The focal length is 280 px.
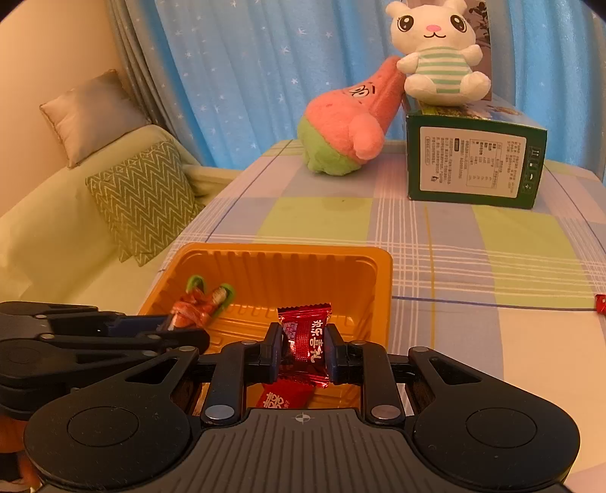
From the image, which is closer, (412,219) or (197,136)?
(412,219)

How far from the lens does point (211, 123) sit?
3.563ft

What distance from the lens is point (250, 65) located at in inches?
30.82

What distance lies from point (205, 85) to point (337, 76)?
609 mm

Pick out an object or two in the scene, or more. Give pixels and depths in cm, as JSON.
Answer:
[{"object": "white plush", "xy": [436, 57], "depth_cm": 26.2}, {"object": "green carton", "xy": [474, 159], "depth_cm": 30.7}, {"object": "red candy", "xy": [305, 341], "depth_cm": 14.0}, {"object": "orange plastic tray", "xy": [280, 252], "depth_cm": 25.4}]

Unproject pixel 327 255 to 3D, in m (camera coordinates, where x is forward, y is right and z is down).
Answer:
(0.242, 0.022, -0.007)

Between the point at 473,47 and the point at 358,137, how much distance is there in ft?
0.73

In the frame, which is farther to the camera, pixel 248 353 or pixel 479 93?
pixel 479 93

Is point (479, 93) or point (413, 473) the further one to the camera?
point (479, 93)

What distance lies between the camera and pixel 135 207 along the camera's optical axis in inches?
36.54

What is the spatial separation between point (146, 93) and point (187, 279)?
1.31 meters

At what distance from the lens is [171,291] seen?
0.26 metres

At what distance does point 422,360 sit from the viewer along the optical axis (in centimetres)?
8.1

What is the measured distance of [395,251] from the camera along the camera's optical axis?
12.40 inches

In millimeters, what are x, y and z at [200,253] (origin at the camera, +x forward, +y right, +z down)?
(283, -104, -9)

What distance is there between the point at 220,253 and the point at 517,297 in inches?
12.32

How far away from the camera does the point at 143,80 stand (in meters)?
1.01

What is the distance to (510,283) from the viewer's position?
0.810 feet
